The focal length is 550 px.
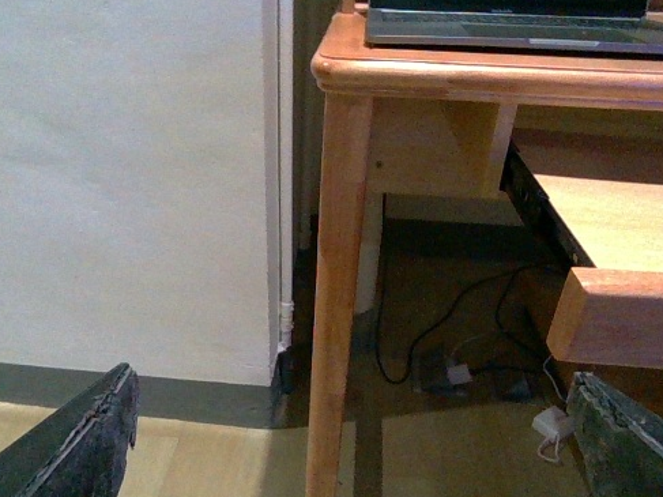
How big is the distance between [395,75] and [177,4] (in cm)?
38.6

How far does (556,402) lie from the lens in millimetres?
1116

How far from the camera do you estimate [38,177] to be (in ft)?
2.503

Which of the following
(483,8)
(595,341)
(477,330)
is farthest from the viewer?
(477,330)

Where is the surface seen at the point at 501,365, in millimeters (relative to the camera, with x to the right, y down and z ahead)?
(374, 259, 1206)

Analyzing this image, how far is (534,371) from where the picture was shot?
47.16 inches

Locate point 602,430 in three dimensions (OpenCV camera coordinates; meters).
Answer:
(0.045, 0.031, 0.092)

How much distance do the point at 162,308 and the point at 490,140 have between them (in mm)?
623

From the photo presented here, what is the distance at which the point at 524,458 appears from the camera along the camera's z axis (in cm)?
98.5

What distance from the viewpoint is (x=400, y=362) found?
3.922 ft

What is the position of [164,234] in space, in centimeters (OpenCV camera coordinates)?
(-25.2, -2.0, 80.6)

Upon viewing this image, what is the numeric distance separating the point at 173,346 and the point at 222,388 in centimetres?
12.1

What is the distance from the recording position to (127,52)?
0.681m

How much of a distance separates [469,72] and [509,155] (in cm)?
8.8

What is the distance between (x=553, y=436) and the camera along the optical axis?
1.021m

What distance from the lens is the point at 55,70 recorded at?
2.267 feet

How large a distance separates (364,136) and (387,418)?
0.749 meters

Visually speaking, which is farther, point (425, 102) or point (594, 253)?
point (425, 102)

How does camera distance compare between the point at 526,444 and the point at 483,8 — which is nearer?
the point at 483,8

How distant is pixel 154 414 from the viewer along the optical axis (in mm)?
993

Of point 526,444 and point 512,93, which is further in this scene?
point 526,444

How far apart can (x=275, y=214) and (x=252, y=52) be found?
0.235 metres

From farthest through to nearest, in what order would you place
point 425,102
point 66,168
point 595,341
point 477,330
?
point 477,330 → point 66,168 → point 425,102 → point 595,341
